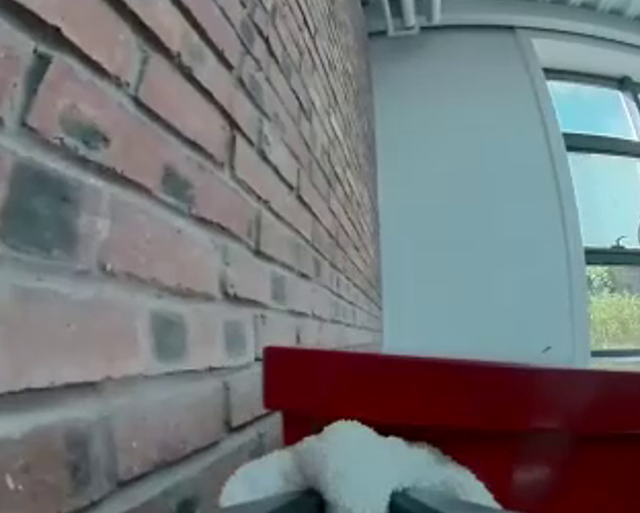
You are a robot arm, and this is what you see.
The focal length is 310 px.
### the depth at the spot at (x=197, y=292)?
Approx. 9.4 inches

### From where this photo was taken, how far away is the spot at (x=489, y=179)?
Approx. 66.7 inches

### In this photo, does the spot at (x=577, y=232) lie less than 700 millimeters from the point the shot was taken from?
No

